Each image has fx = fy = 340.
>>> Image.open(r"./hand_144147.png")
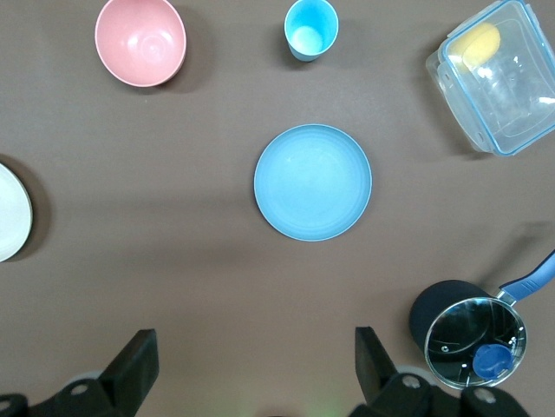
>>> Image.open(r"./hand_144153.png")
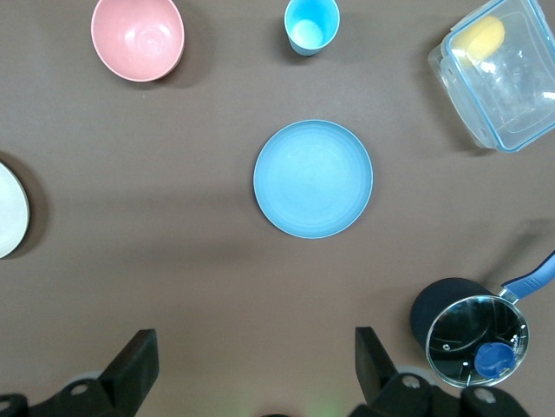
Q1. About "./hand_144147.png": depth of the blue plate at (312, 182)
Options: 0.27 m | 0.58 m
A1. 0.58 m

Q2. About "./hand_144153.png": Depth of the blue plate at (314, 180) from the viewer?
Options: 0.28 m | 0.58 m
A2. 0.58 m

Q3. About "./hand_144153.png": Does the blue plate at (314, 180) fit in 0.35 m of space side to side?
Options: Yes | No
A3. Yes

